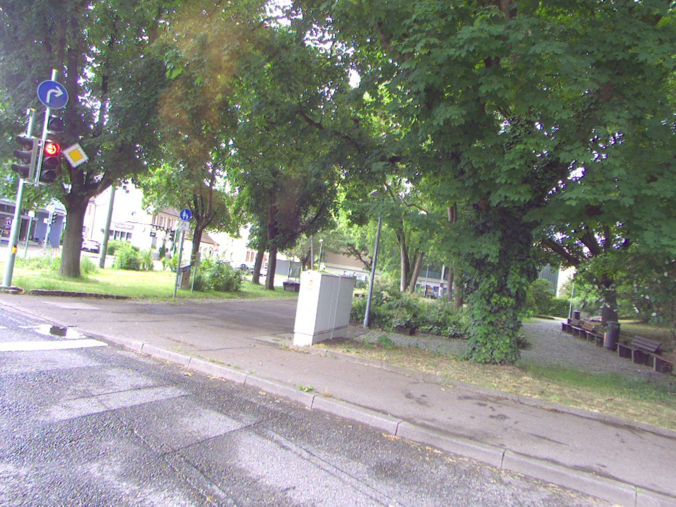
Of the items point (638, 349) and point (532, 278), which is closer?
point (532, 278)

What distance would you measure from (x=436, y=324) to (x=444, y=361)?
23.4 ft

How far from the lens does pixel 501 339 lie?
8.42 meters

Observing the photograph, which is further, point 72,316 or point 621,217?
point 72,316

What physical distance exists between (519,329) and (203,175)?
8886 millimetres

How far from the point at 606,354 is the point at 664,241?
11.8 m

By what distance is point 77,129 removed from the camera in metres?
14.6

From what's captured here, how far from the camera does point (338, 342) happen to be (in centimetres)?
908

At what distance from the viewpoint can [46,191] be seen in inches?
587

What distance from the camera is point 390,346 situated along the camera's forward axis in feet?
29.7

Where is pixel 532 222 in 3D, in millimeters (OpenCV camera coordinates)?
(2983, -454, 7106)

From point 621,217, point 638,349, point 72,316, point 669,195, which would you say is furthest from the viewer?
point 638,349

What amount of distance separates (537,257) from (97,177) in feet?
43.4

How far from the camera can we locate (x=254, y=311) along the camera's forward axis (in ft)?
49.6

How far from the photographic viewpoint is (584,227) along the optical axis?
7965 millimetres

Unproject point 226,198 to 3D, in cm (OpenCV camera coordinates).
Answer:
(-746, -354, 3117)

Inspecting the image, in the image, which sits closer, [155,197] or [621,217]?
[621,217]

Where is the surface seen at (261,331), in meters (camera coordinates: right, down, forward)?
(-1.72, 1.69, 10.40)

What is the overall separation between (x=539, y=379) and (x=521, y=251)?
2178 mm

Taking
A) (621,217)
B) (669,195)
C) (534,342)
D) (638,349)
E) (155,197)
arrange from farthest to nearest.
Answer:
(155,197)
(534,342)
(638,349)
(621,217)
(669,195)

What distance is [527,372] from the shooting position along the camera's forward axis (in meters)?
8.34

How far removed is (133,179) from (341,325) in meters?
9.40

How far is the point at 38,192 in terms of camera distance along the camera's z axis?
15430 mm
